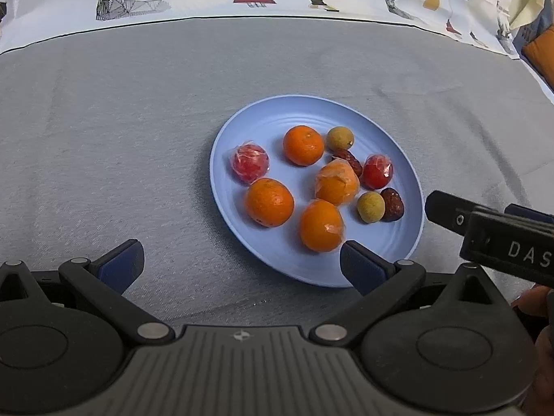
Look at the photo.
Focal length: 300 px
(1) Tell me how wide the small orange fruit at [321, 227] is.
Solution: About 1.4 in
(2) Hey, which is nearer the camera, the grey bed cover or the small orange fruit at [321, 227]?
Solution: The small orange fruit
